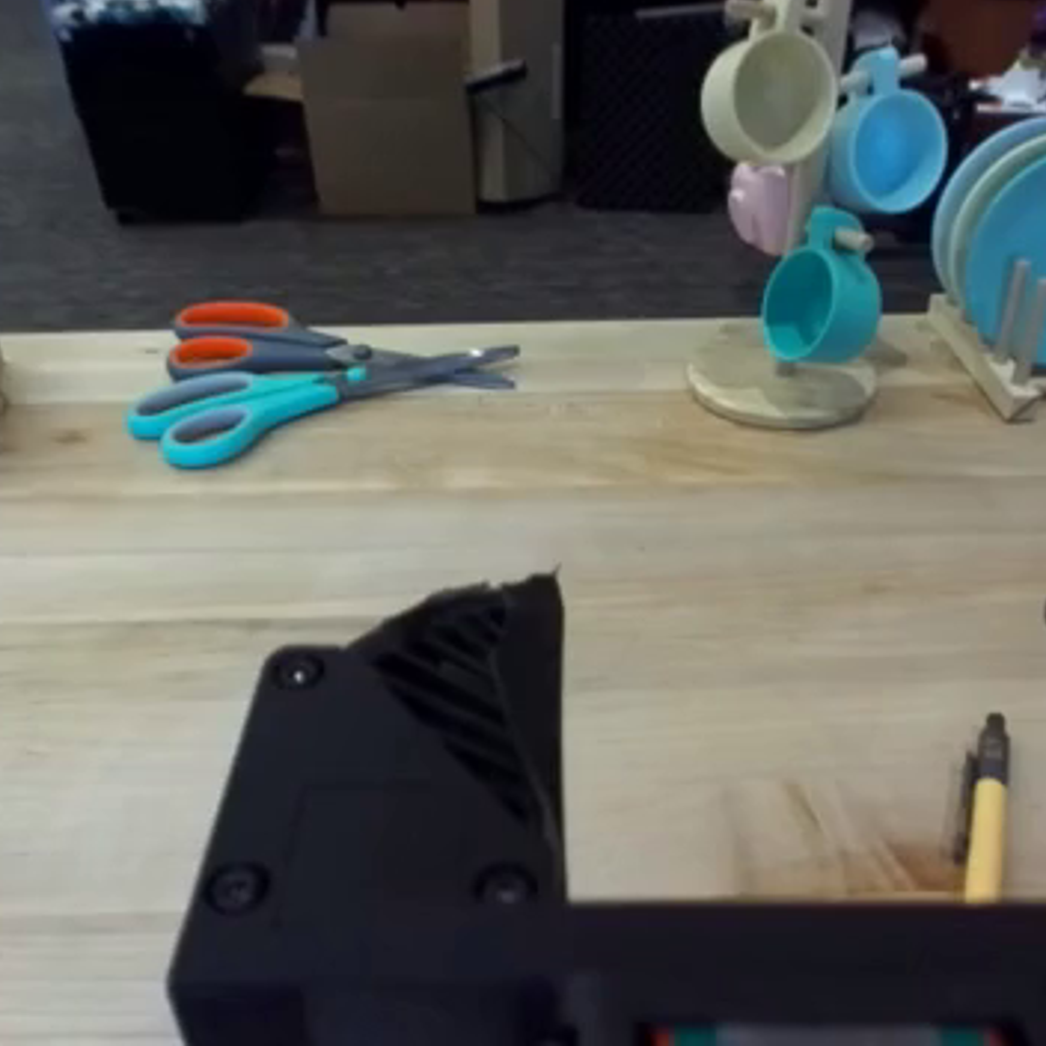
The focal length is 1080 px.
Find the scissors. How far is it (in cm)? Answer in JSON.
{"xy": [206, 417], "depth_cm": 56.0}
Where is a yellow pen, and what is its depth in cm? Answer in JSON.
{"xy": [993, 744], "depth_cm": 37.5}
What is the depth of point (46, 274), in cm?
290.8
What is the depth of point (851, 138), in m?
0.511
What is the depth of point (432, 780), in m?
0.117
